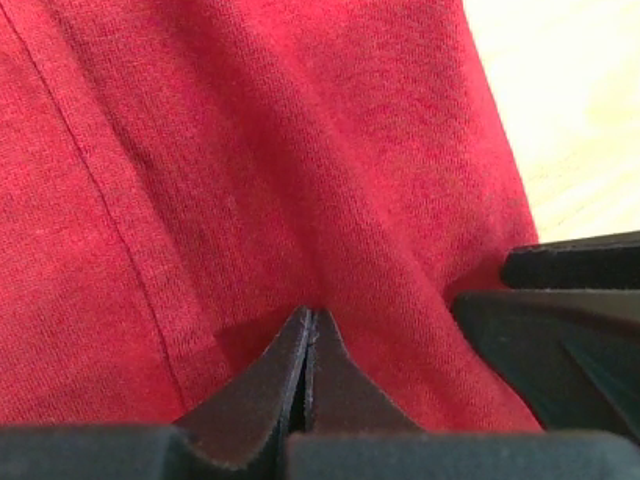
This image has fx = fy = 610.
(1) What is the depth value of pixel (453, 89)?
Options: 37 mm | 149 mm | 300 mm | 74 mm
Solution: 149 mm
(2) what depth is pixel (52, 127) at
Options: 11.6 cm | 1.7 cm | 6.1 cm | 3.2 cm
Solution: 11.6 cm
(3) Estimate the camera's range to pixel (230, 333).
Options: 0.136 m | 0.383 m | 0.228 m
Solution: 0.136 m
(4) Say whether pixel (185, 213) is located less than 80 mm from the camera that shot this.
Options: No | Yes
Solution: No
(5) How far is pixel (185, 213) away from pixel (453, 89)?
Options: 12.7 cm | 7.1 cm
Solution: 7.1 cm
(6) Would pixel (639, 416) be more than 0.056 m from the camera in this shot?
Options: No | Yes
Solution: Yes
